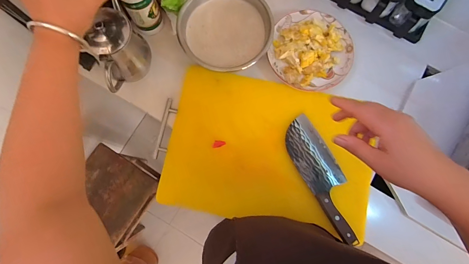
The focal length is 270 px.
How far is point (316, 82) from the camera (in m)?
0.645
